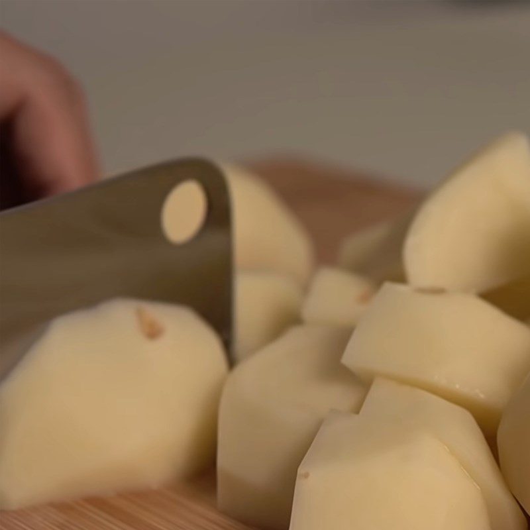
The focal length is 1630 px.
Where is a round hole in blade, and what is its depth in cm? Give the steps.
Pixel: (184, 212)
Opposite edges: (174, 243), (194, 180)
Size in pixels = sqrt((194 - 174)**2 + (243 - 180)**2) = 66 px
True size ~ 1.5 cm
Depth = focal length * true size / size in pixels = 1630 * 1.5 / 66 = 37.0 cm
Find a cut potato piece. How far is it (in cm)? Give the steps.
Pixel: (266, 228)
Opposite edges: (224, 164), (302, 283)
Size in pixels = sqrt((302 - 224)**2 + (283 - 164)**2) = 142 px
True size ~ 3.9 cm
Depth = focal length * true size / size in pixels = 1630 * 3.9 / 142 = 44.8 cm
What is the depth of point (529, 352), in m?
0.336
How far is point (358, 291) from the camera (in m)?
0.385
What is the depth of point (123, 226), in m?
0.363
